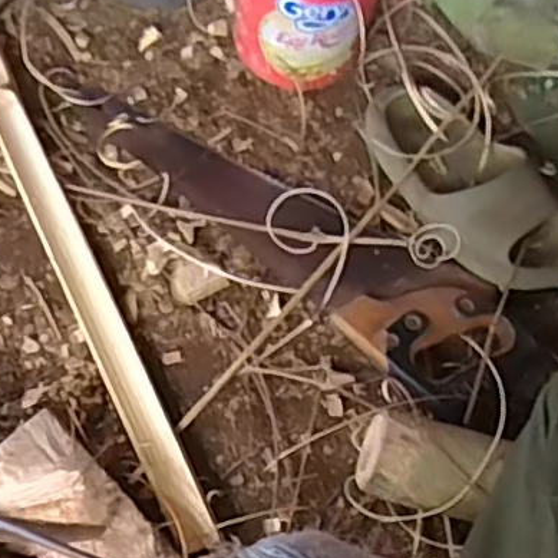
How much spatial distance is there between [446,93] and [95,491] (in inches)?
19.86

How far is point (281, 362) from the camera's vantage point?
0.720 meters

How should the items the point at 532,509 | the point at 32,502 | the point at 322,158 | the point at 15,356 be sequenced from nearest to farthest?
the point at 532,509
the point at 32,502
the point at 15,356
the point at 322,158

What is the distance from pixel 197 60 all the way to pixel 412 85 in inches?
8.52

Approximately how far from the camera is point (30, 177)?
75.8 cm

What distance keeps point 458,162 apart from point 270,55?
7.98 inches

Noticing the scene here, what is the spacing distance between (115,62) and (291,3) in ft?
0.703

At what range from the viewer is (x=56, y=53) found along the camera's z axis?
83.0 cm

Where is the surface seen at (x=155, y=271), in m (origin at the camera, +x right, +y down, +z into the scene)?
(-0.116, -0.006, 0.745)

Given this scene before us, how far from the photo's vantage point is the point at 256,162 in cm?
79.7

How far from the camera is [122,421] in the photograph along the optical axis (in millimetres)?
686

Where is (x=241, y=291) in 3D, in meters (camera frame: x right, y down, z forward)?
(-0.035, 0.013, 0.745)

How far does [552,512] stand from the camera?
0.514m

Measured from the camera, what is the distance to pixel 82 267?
2.398 feet

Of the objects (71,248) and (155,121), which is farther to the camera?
(155,121)

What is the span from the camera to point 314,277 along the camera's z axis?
726 mm

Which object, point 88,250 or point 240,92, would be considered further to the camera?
point 240,92

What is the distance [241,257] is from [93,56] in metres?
0.268

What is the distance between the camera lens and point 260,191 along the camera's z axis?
778 mm

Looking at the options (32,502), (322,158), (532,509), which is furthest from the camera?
(322,158)

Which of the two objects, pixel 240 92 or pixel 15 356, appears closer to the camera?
pixel 15 356

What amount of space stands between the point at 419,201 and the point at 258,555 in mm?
487

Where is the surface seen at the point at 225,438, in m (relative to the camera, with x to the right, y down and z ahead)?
(-0.047, 0.141, 0.696)
